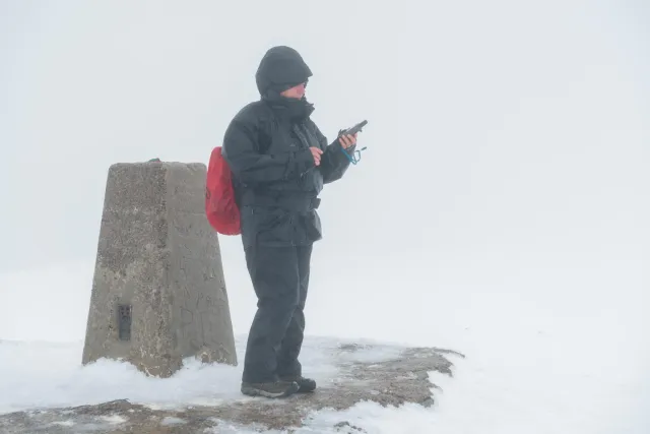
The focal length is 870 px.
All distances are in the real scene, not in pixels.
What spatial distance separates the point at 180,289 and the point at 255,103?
1231mm

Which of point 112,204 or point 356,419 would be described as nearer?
point 356,419

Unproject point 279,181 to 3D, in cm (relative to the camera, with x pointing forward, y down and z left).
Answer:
(466, -19, 24)

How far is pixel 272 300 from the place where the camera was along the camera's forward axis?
15.5 feet

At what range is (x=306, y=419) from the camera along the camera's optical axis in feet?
14.1

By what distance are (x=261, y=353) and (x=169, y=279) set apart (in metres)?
0.80

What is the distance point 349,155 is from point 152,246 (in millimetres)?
1328

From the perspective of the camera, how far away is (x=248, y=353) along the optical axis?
480cm

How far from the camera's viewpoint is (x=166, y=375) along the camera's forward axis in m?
5.11

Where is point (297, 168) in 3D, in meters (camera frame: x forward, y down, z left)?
(4.62, -0.26, 0.15)

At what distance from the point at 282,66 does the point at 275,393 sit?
69.9 inches

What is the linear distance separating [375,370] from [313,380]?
935mm

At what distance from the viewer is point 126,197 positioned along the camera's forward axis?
17.5ft

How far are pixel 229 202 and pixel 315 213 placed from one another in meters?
0.49

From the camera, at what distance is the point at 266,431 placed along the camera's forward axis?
13.4ft

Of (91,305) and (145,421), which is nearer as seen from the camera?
(145,421)

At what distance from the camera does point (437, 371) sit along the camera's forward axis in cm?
576

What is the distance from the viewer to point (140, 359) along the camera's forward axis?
5.17m

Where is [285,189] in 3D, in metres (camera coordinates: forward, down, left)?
(4.68, -0.15, 0.21)

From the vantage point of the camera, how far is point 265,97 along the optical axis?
15.8ft
